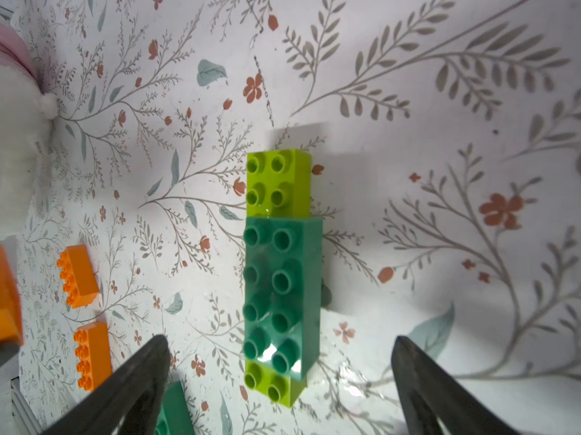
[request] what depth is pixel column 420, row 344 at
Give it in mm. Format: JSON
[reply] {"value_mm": 116}
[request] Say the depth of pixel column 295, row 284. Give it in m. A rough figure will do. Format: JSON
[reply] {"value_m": 0.10}
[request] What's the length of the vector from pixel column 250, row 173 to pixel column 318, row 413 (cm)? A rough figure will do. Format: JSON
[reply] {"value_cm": 14}
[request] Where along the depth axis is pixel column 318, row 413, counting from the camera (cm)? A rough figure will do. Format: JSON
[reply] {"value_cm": 14}
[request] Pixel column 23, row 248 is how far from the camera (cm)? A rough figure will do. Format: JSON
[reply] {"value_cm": 45}
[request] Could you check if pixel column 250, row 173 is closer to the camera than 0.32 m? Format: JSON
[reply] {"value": true}
